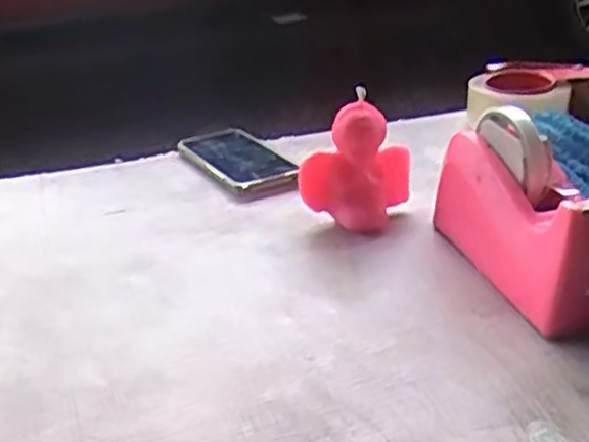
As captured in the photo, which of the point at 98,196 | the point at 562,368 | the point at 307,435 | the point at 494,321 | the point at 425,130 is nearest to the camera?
the point at 307,435

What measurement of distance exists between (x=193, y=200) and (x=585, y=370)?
1.304 feet

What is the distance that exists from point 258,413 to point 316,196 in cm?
27.5

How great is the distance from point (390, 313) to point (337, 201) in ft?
0.49

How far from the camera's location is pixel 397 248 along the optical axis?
2.124ft

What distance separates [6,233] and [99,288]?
0.546ft

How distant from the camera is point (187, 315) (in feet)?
1.79

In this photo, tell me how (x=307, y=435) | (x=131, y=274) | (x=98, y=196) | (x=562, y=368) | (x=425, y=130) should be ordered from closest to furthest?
1. (x=307, y=435)
2. (x=562, y=368)
3. (x=131, y=274)
4. (x=98, y=196)
5. (x=425, y=130)

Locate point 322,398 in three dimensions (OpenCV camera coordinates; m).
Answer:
(0.017, 0.109, 0.461)

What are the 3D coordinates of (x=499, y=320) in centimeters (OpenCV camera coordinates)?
(14.8, 7.2, 54.1)

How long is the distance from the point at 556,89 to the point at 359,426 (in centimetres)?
58.7

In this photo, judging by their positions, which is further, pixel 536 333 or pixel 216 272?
pixel 216 272

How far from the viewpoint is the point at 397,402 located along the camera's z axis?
1.512 feet

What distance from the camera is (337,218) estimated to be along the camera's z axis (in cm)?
66.6

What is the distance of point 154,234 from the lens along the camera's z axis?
665mm

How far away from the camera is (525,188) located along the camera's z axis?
0.56 meters

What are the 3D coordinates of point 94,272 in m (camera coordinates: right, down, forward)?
(-0.161, 0.042, 0.605)

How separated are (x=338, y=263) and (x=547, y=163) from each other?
18.3 centimetres

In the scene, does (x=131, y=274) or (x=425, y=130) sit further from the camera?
(x=425, y=130)

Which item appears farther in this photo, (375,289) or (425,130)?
(425,130)

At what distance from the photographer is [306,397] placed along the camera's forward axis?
1.520 feet

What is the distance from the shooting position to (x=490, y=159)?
588 millimetres

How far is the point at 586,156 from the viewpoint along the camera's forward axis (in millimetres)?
608
